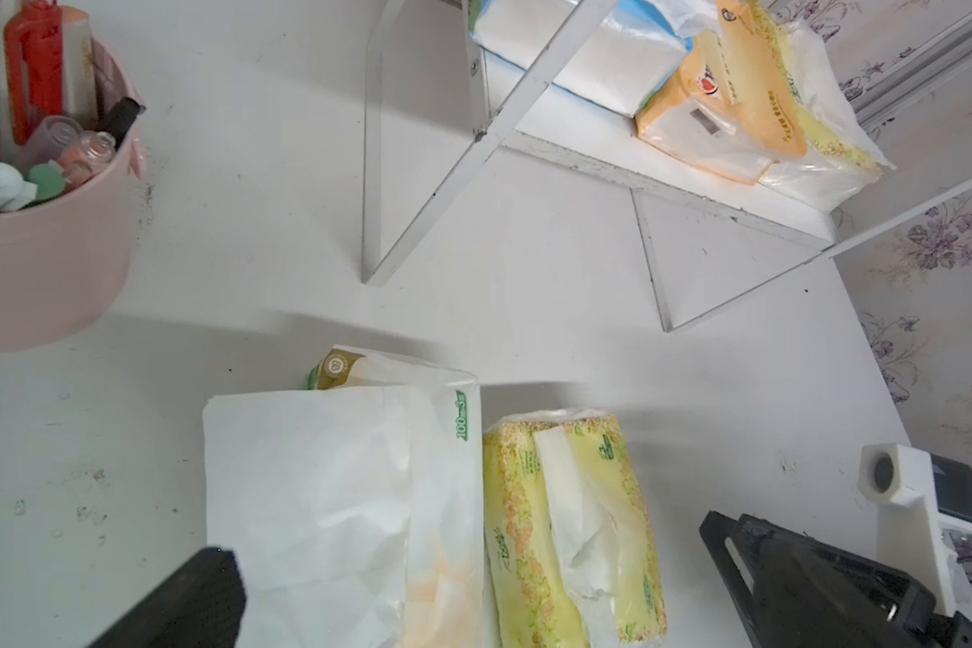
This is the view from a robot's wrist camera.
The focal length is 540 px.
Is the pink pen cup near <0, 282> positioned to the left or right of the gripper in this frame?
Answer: left
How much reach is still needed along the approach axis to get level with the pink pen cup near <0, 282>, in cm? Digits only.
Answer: 11.0
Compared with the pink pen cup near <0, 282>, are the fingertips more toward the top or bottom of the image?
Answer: bottom
